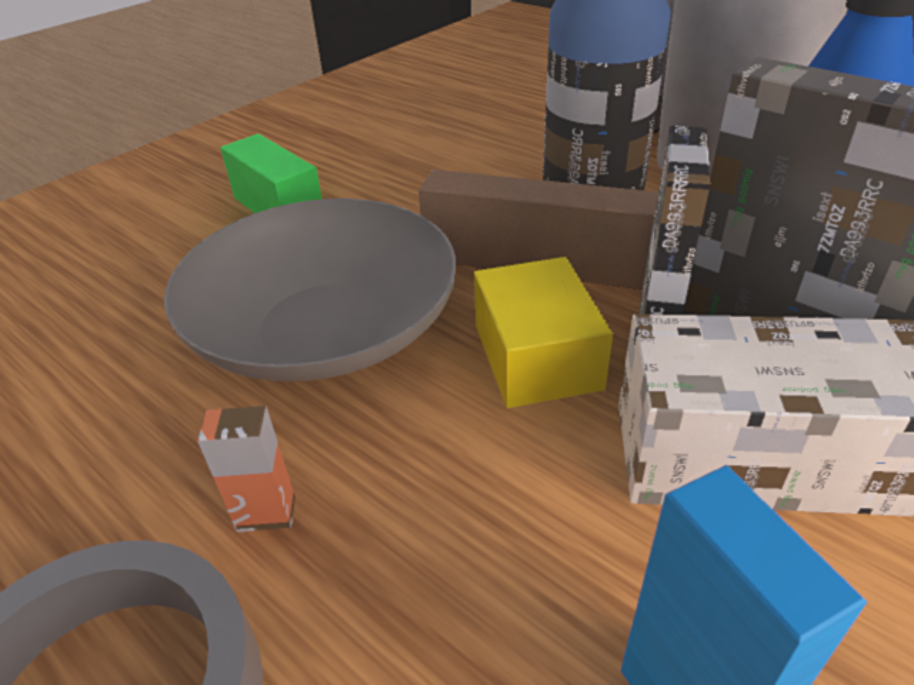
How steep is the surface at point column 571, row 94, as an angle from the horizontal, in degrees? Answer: 90
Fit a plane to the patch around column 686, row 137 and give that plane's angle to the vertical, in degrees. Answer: 90
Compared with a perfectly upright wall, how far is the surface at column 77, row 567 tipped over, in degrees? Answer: 90
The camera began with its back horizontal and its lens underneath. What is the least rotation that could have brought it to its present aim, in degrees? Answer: 49
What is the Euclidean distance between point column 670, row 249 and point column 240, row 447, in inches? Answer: 6.9
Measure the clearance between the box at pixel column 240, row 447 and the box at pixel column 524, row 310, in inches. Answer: 3.9
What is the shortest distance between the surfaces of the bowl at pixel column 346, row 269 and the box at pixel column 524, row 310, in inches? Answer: 0.4
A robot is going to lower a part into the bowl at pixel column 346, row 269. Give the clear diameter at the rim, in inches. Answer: 5.5
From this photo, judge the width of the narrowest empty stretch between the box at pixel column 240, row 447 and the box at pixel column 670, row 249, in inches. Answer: 6.2
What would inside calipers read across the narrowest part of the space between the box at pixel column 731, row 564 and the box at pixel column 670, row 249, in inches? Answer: 4.7
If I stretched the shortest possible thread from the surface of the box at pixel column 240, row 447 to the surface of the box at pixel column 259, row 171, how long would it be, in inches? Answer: 8.0
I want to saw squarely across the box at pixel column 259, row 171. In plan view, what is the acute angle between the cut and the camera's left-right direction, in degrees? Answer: 39
